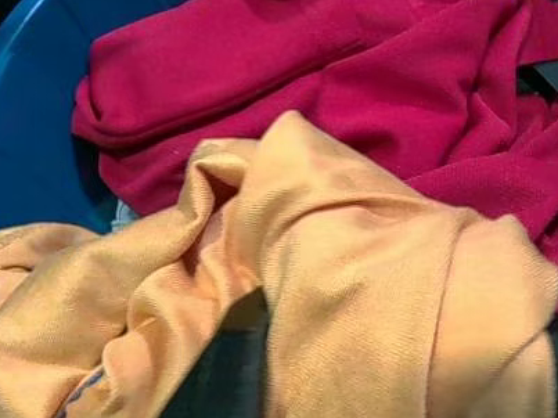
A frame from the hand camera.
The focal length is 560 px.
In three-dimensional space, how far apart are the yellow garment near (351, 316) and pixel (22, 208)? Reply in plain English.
They're about 0.170 m apart.
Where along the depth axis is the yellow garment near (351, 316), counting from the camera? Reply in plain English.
Its depth is about 0.079 m.
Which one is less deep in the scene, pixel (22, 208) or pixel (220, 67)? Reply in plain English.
Should be pixel (22, 208).
